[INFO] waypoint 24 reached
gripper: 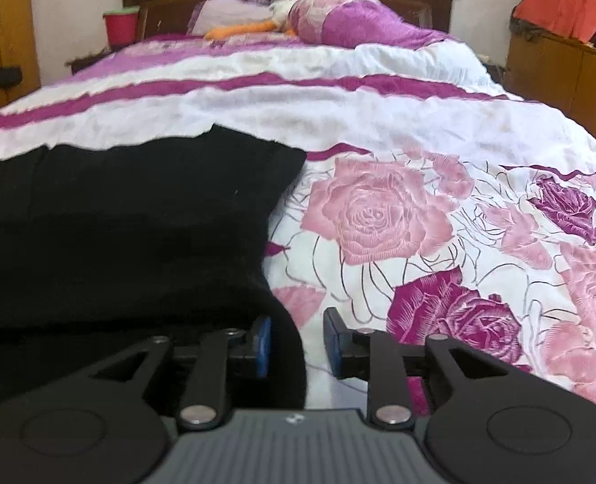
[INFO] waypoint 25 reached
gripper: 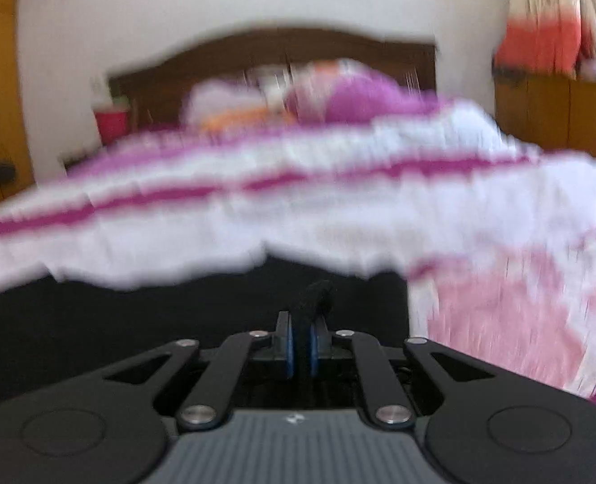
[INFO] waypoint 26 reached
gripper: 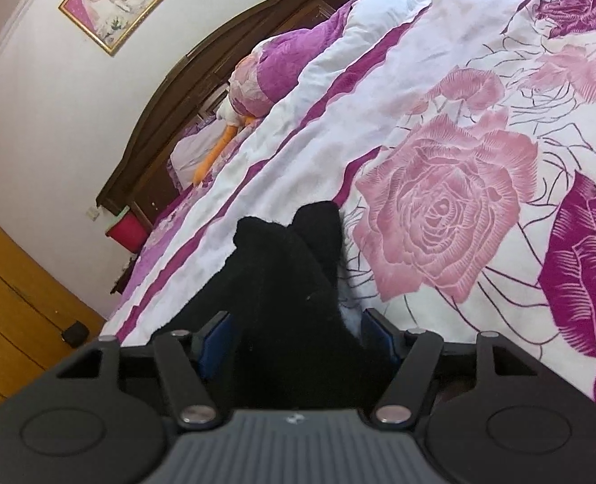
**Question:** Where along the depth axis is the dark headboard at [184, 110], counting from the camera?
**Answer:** About 188.2 centimeters from the camera.

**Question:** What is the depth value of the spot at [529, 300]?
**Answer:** The spot at [529, 300] sits about 8.7 centimeters away.

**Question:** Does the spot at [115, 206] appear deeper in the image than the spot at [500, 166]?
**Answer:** Yes

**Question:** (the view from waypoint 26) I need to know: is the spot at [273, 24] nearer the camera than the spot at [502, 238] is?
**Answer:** No

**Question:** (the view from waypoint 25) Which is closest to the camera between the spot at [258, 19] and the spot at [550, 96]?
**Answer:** The closer one is the spot at [550, 96].

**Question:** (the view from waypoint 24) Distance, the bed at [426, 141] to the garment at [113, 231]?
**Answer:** Around 29.5 centimeters.

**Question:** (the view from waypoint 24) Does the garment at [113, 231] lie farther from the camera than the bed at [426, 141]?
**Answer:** No

